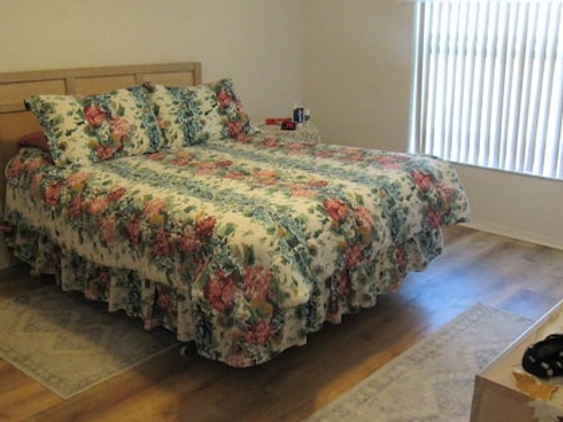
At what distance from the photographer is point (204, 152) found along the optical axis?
3.45 m

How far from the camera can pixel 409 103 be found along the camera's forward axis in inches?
177

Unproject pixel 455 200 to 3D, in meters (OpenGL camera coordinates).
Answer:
(0.91, 0.06, -3.07)

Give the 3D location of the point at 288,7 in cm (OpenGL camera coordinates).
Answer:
(6, 166, -488)

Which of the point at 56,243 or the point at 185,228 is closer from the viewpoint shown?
the point at 185,228

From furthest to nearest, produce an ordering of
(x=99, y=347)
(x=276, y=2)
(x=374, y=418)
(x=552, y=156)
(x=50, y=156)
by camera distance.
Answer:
(x=276, y=2) > (x=552, y=156) > (x=50, y=156) > (x=99, y=347) > (x=374, y=418)

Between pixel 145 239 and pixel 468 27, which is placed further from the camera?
pixel 468 27

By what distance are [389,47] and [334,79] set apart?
1.94ft

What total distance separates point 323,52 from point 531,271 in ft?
8.19

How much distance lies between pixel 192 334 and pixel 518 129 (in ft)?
8.73

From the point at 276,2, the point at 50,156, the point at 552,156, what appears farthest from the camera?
the point at 276,2

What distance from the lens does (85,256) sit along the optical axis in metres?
2.85

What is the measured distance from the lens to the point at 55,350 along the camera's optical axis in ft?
8.91

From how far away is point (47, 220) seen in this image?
9.94ft

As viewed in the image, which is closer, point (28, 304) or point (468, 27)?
point (28, 304)

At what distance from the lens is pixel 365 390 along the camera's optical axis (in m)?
2.37

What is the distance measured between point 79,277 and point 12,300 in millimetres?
412

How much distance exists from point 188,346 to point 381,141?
2.67m

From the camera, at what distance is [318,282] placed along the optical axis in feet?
7.83

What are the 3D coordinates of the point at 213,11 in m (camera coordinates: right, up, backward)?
(-0.48, 1.44, -4.36)

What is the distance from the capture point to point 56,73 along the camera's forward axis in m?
3.57

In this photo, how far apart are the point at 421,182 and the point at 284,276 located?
1.10 metres

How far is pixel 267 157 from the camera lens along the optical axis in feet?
10.8
